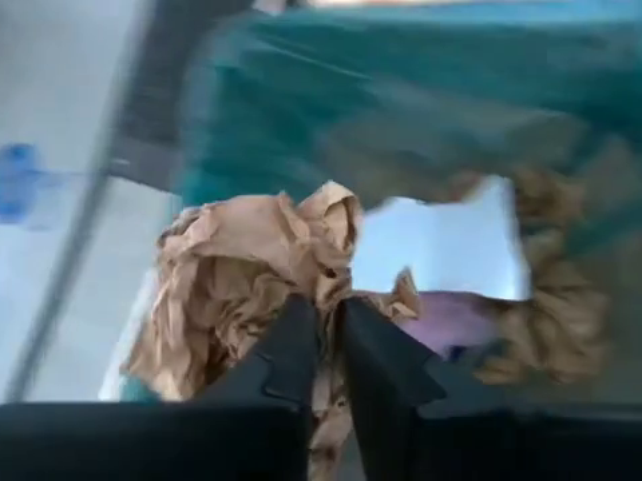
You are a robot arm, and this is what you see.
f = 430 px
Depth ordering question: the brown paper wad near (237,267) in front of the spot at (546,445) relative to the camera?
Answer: No.
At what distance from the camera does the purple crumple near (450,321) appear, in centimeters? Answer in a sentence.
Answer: Along the camera's viewing axis, the purple crumple near (450,321) is 22.3 centimetres out.
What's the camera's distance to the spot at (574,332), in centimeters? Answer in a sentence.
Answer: The distance between the lens and the spot at (574,332) is 21.6 centimetres.
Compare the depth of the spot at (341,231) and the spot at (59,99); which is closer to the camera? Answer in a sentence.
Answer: Of the spot at (341,231) and the spot at (59,99), the one in front from the camera's view is the spot at (341,231).
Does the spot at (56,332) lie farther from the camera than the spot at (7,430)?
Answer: Yes.
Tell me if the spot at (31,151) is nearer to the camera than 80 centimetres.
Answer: No.
